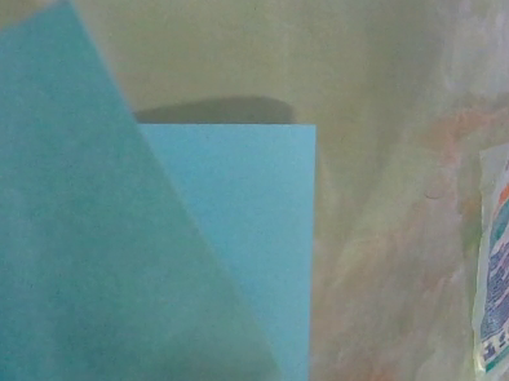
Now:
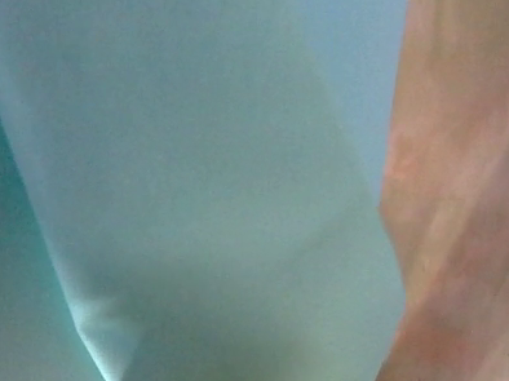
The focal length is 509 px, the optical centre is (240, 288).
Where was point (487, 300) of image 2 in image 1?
out of view
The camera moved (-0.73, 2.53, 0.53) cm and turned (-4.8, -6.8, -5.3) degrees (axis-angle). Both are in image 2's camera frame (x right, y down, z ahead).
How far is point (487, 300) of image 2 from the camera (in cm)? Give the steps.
Match in image 1: out of view, so can't triangulate
Estimated depth: about 16.4 cm
